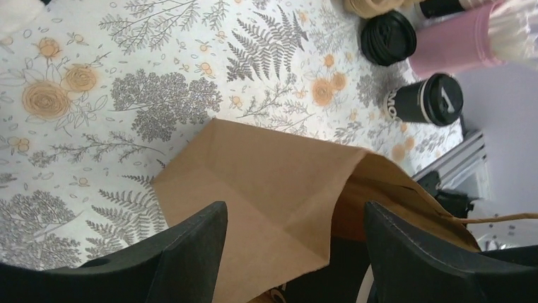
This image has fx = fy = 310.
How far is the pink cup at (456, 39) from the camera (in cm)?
55.7
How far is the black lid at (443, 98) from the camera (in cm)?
50.7
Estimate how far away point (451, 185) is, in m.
0.731
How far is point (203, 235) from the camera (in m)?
0.109
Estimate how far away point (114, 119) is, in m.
0.357
